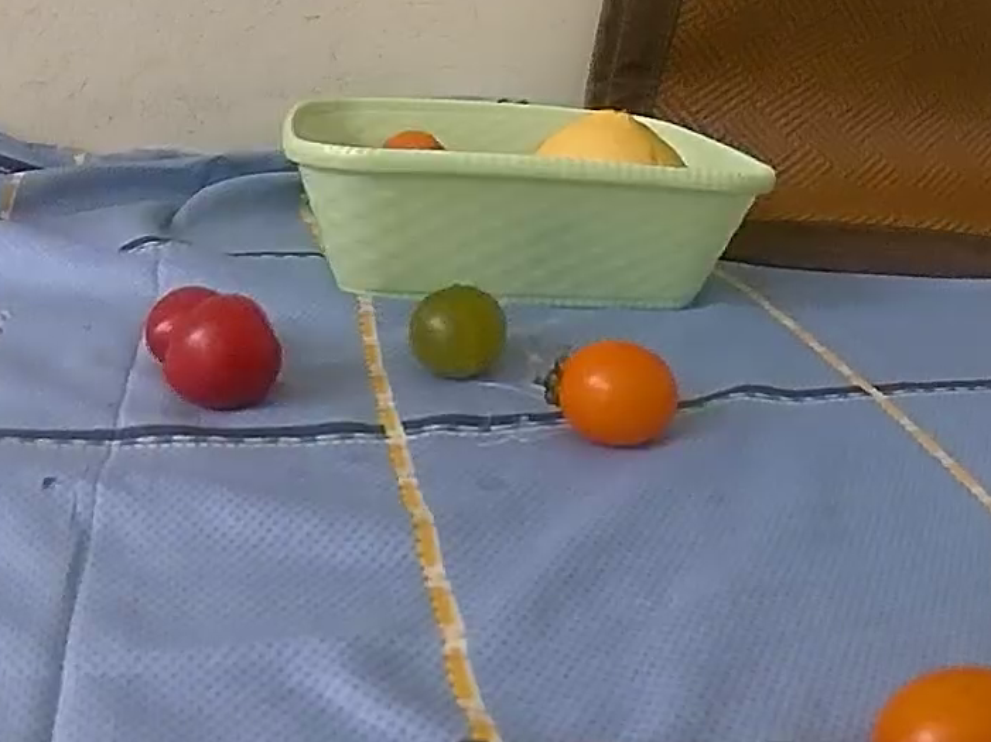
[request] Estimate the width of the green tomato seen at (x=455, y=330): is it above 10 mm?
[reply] Yes
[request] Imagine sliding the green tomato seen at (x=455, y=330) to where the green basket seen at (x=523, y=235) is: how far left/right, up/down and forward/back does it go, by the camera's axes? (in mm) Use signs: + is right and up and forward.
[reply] [12, 41, 50]
